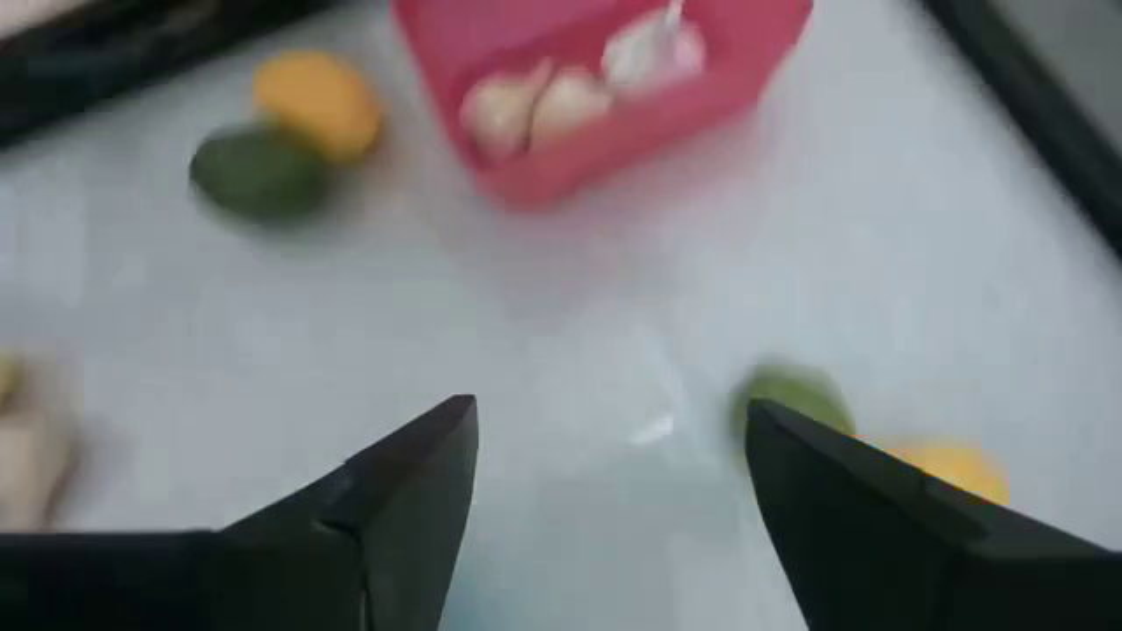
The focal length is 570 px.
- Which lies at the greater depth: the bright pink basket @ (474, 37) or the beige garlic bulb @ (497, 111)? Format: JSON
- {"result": "bright pink basket"}
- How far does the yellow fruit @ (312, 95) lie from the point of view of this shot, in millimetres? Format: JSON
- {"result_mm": 297}
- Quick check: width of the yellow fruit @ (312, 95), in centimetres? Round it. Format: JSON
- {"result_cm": 4}
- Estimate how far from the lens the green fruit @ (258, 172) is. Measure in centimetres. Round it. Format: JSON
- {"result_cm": 30}
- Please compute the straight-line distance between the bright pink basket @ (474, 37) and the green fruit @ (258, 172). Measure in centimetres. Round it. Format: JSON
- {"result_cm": 14}
